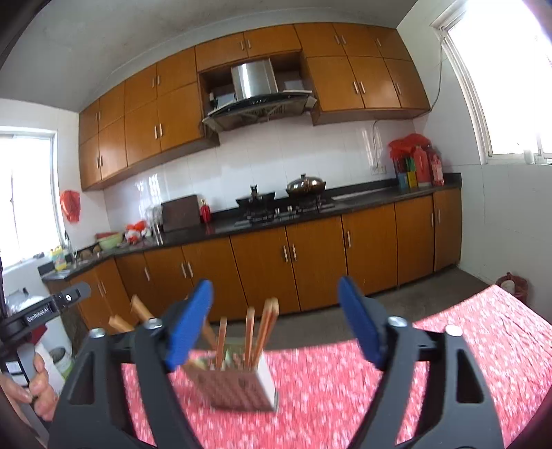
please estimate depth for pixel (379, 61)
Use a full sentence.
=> In camera coordinates, pixel (379, 61) has a depth of 1321 millimetres.
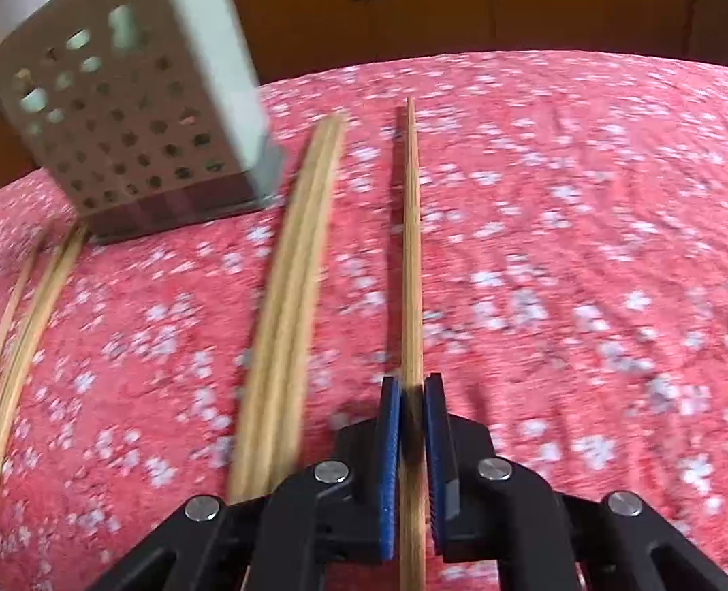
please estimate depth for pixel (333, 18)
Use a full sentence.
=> In camera coordinates, pixel (333, 18) has a depth of 1086 millimetres.
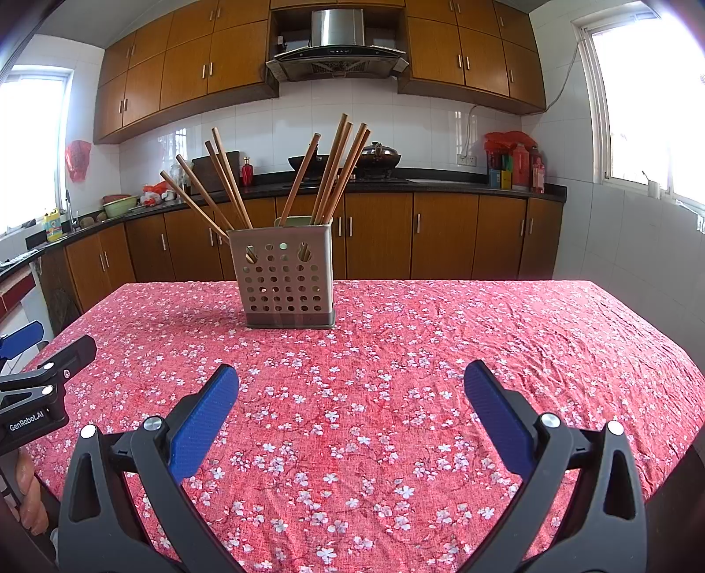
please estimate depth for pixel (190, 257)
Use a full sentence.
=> In camera coordinates, pixel (190, 257) has a depth of 1493 millimetres.
